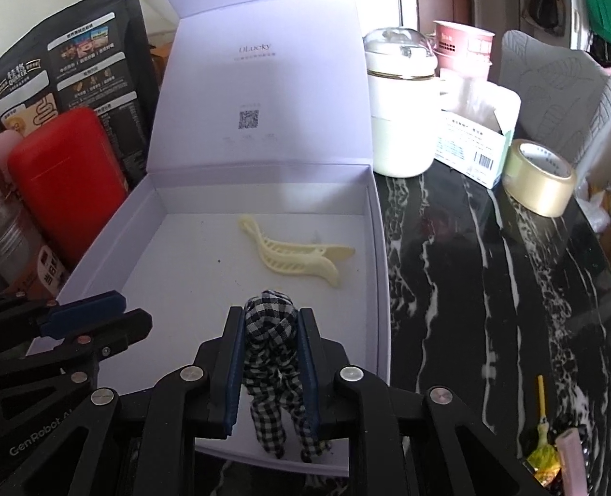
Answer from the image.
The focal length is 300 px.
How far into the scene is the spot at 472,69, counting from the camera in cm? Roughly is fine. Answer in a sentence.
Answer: As far as I can tell, the spot at 472,69 is 28 cm from the camera.
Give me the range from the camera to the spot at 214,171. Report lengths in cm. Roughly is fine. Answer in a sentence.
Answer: The spot at 214,171 sits 26 cm from the camera.
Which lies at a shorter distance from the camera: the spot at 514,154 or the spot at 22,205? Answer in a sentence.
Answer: Comparing the spot at 514,154 with the spot at 22,205, the nearer to the camera is the spot at 22,205.
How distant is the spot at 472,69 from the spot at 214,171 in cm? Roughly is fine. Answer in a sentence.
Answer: Measured in 3D, the distance from the spot at 214,171 to the spot at 472,69 is 34 cm.
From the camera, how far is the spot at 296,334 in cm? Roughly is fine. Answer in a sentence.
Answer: As far as I can tell, the spot at 296,334 is 11 cm from the camera.
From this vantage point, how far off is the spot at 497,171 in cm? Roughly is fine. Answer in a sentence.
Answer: Along the camera's viewing axis, the spot at 497,171 is 29 cm out.
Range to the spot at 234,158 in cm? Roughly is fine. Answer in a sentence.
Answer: The camera is separated from the spot at 234,158 by 26 cm.
